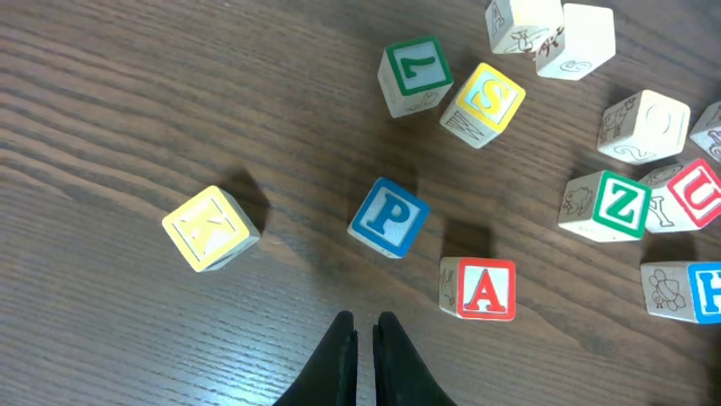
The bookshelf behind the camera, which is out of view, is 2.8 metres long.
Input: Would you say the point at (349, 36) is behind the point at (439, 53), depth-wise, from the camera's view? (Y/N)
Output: Y.
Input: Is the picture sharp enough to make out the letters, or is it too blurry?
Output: Sharp enough to read
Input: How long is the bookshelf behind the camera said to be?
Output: The bookshelf is said to be 2.8 metres long.
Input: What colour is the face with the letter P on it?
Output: Blue
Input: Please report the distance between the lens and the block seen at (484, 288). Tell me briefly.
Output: The range from the camera to the block seen at (484, 288) is 179 mm.
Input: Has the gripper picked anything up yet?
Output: No, there is nothing between its fingers.
